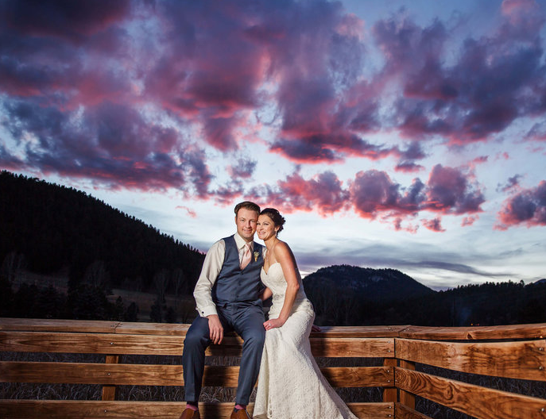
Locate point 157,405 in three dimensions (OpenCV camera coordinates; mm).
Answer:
(-941, 1609, 3366)

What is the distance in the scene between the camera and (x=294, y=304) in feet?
11.2

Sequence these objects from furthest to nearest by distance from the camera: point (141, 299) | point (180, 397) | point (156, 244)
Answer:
point (156, 244) > point (141, 299) > point (180, 397)

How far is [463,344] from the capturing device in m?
2.63

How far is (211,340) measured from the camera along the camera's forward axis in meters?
3.25

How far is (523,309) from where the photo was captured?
110 ft

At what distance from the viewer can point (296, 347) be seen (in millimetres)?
3117

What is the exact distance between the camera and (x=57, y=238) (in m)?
59.8

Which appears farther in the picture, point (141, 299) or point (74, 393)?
point (141, 299)

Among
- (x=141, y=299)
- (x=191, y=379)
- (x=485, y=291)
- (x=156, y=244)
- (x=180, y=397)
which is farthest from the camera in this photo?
(x=156, y=244)

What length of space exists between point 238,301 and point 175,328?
0.59 meters

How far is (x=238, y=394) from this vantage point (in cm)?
300

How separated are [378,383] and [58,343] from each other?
9.13 feet

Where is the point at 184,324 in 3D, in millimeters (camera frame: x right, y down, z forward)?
(-793, 1042, 3727)

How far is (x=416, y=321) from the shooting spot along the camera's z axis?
4432cm

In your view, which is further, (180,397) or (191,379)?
(180,397)

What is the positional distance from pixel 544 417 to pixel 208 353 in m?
2.36

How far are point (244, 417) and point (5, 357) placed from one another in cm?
619

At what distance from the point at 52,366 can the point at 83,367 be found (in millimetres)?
272

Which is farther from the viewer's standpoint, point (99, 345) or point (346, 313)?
point (346, 313)

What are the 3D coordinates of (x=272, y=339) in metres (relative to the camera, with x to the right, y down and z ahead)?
(-0.01, 0.99, 3.15)

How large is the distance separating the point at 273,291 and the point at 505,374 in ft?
5.99

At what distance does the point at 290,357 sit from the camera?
3068 millimetres
